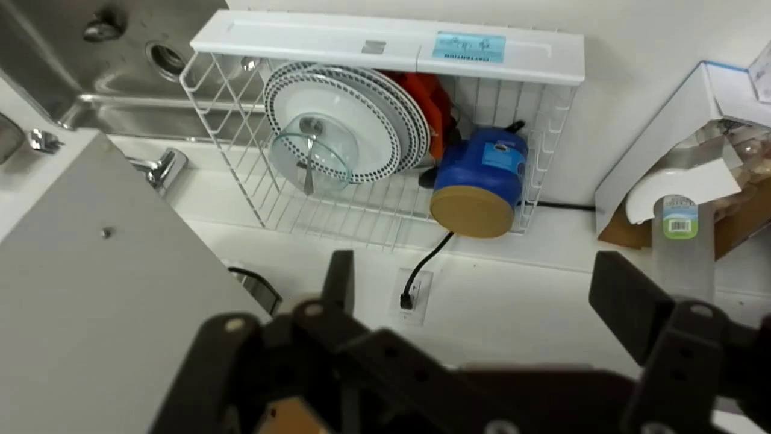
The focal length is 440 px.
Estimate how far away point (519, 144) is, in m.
0.803
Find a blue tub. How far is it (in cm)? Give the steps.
Pixel: (481, 174)
Opposite edges: (469, 236), (488, 127)
Apparent size = √((488 - 469)² + (236 - 127)²) = 111 px
Physical size ≈ 20.5 cm
Depth = focal length · physical size / apparent size = 440 · 20.5 / 111 = 81.3 cm
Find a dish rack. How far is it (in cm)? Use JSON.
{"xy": [386, 44], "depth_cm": 62.7}
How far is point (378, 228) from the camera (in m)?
1.006
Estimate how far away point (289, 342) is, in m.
0.111
